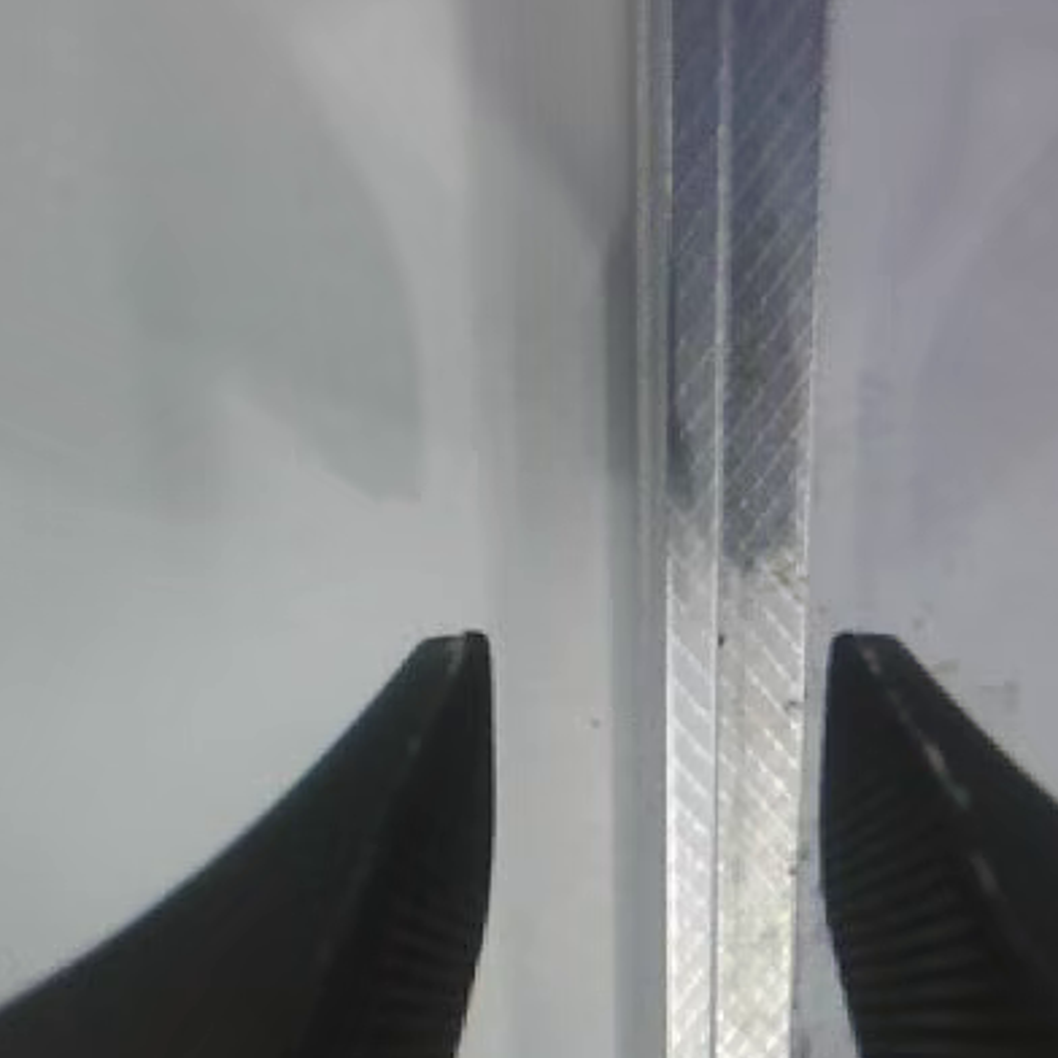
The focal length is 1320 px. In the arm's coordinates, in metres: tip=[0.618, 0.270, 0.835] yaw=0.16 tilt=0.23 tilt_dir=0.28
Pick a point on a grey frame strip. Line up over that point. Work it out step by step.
Grey frame strip: pixel (732, 319)
Where the gripper would land: (582, 557)
Offset right in the picture ≈ 0.016 m
Offset up in the picture ≈ 0.031 m
Picture right, in the arm's axes = (cos(yaw), sin(yaw)) = (cos(0.16), sin(0.16)) = (0.987, 0.159)
Picture up, in the arm's axes = (-sin(yaw), cos(yaw)) = (-0.159, 0.987)
Move = offset right · picture right + offset up · picture up = 0.016 · (0.987, 0.159) + 0.031 · (-0.159, 0.987) = (0.011, 0.033) m
New position = tip + move = (0.618, 0.270) + (0.011, 0.033) = (0.629, 0.303) m
Distance to move = √(0.011² + 0.033²) = 0.035 m
Already lined up (within 0.02 m)? 0.035 ≥ 0.02, so no
